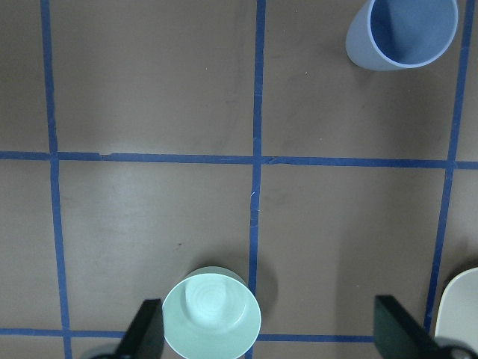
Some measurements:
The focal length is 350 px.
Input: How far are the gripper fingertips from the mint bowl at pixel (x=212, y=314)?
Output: I estimate 12.8 inches.
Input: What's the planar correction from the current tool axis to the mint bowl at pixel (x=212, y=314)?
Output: Go 2.0 inches left and 6.0 inches down.
